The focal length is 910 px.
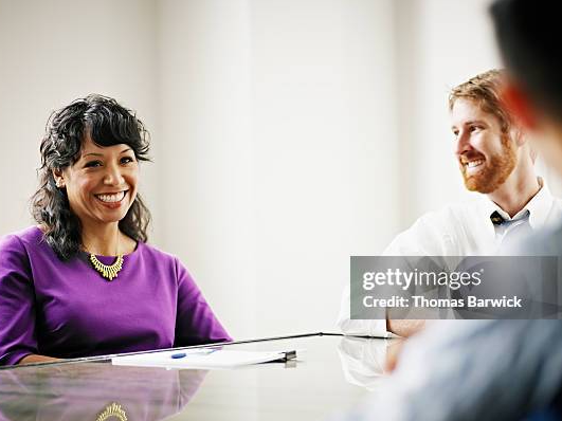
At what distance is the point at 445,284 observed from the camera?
2.50 m

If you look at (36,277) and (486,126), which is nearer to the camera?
(36,277)

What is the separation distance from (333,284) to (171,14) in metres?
1.59

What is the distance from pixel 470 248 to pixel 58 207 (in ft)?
3.73

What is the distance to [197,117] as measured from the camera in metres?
4.52

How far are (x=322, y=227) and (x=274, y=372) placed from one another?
276 centimetres

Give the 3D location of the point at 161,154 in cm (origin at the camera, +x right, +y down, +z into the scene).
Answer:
(-61, -28, 462)

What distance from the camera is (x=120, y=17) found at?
442 cm

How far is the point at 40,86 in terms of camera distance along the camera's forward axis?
397cm

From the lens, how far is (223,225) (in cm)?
441

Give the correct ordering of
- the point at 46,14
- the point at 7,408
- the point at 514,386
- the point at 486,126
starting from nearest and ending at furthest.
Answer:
the point at 514,386, the point at 7,408, the point at 486,126, the point at 46,14

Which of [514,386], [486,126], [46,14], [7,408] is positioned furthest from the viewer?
[46,14]

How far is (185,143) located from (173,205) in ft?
1.06

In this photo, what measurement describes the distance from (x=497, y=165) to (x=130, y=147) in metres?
1.05

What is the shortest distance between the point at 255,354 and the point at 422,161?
8.94 ft

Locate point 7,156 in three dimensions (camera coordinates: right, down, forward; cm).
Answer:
(-114, -23, 380)

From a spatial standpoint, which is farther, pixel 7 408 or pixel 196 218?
pixel 196 218

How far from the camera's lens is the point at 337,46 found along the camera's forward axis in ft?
14.1

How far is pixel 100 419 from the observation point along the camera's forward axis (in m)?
1.10

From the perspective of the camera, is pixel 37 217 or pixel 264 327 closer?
pixel 37 217

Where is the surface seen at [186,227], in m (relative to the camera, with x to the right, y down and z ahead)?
(-0.47, 0.09, 4.55)

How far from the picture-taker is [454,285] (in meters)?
2.47

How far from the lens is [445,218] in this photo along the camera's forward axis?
8.59 ft
